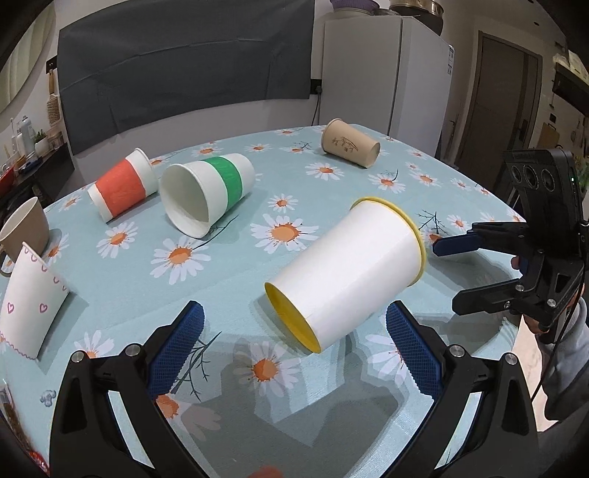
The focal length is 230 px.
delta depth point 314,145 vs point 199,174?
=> Approximately 0.256 m.
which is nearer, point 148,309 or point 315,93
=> Point 148,309.
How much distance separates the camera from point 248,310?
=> Approximately 0.158 m.
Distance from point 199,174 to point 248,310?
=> Approximately 0.118 m.
